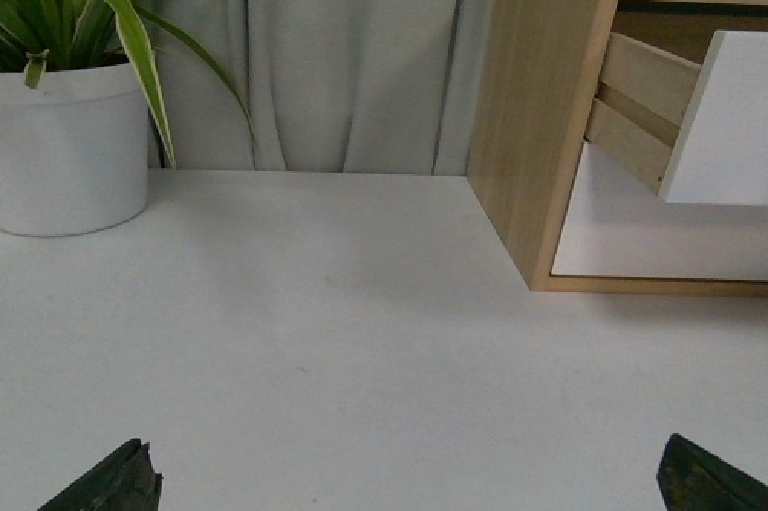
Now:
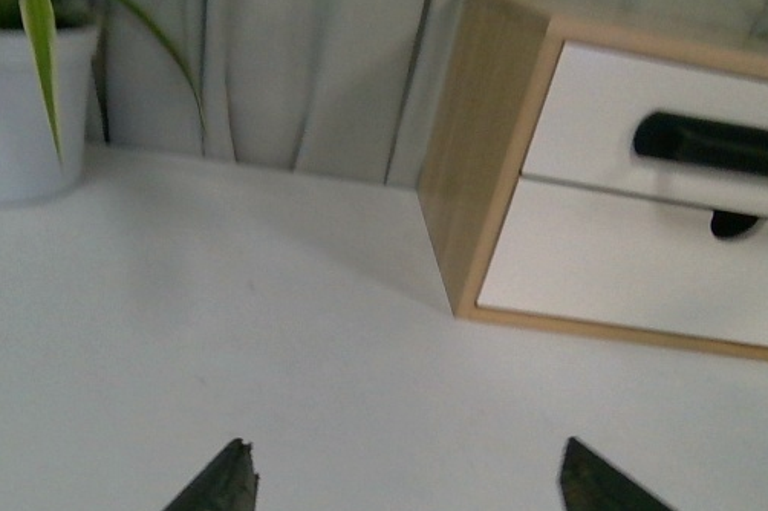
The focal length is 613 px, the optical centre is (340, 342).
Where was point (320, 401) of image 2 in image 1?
[418, 378]
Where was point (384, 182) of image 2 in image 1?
[433, 173]
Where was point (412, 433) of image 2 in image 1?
[513, 399]
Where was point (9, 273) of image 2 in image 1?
[103, 293]
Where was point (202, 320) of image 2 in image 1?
[290, 317]
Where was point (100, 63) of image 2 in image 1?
hidden
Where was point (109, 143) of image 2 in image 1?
[166, 168]
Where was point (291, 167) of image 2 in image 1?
[340, 170]
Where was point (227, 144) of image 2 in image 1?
[277, 155]
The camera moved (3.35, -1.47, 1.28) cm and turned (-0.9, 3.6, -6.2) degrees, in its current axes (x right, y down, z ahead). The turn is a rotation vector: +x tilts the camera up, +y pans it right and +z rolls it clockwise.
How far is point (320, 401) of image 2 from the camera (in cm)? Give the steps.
In image 1: (418, 378)
Lens distortion: small
With the camera's turn undone = (418, 378) rotated by (0.9, -3.6, 6.2) degrees = (375, 374)
Parallax in x = 375 − 320 = 55 px
Pixels from centre = 375 − 340 = 35 px
Depth = (focal length × move right − pixels from centre × move ahead) / parallax = (613 × 3.35 − 35 × 1.28) / 55 = (2053.55 − 44.8) / 55 = 2008.75 / 55 = 36.5 cm
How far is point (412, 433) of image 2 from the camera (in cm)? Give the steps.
In image 1: (513, 399)
Lens distortion: small
With the camera's turn undone = (513, 399) rotated by (0.9, -3.6, 6.2) degrees = (465, 404)
Parallax in x = 465 − 412 = 53 px
Pixels from centre = 465 − 340 = 125 px
Depth = (focal length × move right − pixels from centre × move ahead) / parallax = (613 × 3.35 − 125 × 1.28) / 53 = (2053.55 − 160) / 53 = 1893.55 / 53 = 35.7 cm
